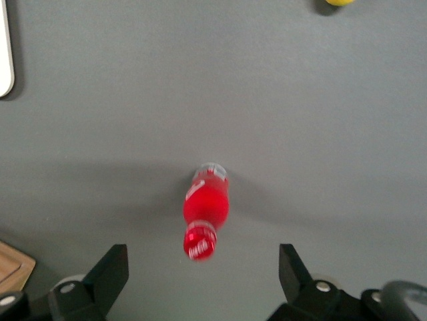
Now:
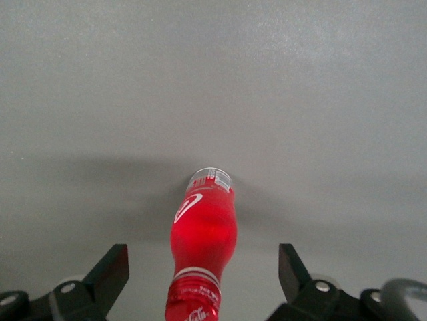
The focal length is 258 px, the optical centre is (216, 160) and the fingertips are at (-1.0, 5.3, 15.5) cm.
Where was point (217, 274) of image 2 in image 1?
[215, 227]
